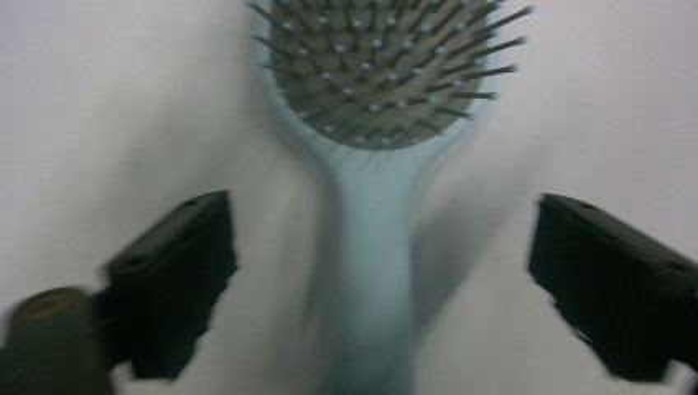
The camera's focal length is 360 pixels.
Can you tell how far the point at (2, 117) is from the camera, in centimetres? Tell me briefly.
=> The camera is separated from the point at (2, 117) by 12.1 cm.
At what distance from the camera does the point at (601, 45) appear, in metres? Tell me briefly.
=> The camera is separated from the point at (601, 45) by 0.123 m.
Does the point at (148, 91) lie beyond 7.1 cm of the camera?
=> yes
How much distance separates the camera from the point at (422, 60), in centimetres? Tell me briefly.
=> Seen from the camera, the point at (422, 60) lies at a depth of 9.8 cm.
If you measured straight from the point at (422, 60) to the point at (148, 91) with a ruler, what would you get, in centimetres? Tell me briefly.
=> The straight-line distance between the point at (422, 60) and the point at (148, 91) is 9.1 cm.
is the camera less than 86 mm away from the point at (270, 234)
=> no
